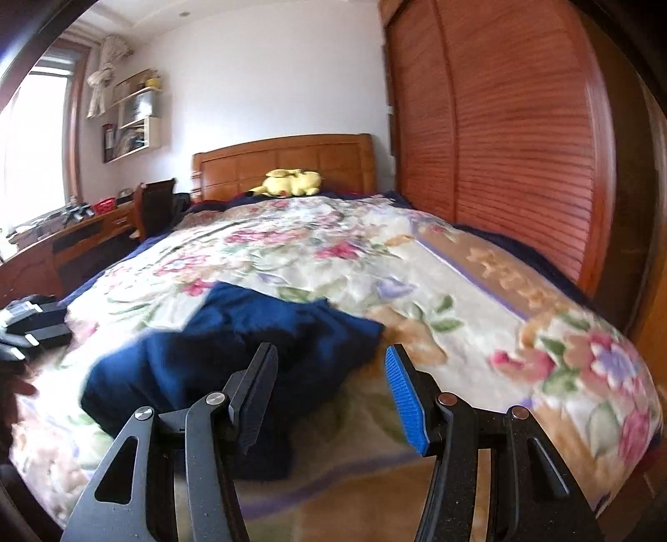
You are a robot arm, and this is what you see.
Could you figure out which of the point at (450, 370) and the wooden headboard at (288, 163) is farther away?
=> the wooden headboard at (288, 163)
The point at (406, 103) closer than the point at (329, 90)? (Y/N)
=> Y
how far between the wooden headboard at (288, 163) and the yellow plush toy at (292, 184)
=> ~0.28 metres
What's the depth of the yellow plush toy at (292, 184) in this frame?
=> ~1.56 metres
Nearer to camera: the point at (398, 326), or the point at (337, 183)?
=> the point at (398, 326)
Camera-wise, the point at (209, 180) or the point at (402, 163), which is closer?
=> the point at (402, 163)
What's the length of the vector from the point at (209, 180) to the point at (450, 370)?
=> ~1.99 metres
The point at (402, 163) to the point at (406, 103), how far?
=> ~0.40 metres
